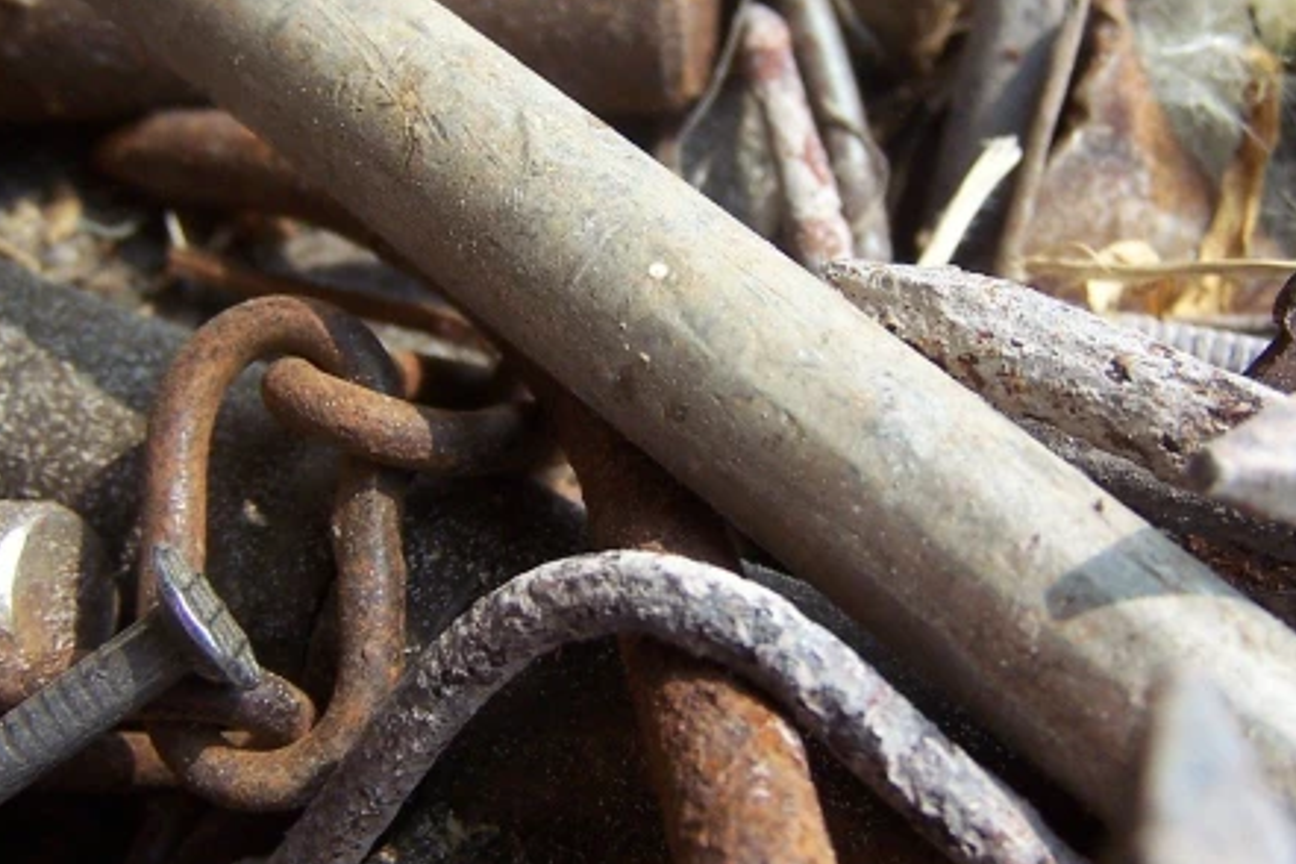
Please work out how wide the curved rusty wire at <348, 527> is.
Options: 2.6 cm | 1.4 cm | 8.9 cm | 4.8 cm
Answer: 1.4 cm
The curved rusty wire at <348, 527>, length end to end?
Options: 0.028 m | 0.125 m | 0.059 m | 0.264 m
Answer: 0.028 m
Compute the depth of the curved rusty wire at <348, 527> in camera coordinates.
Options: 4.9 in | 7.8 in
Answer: 4.9 in
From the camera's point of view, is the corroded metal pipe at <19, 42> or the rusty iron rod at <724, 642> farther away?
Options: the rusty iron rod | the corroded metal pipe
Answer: the corroded metal pipe
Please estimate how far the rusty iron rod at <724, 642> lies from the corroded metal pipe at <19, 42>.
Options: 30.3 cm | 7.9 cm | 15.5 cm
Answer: 7.9 cm
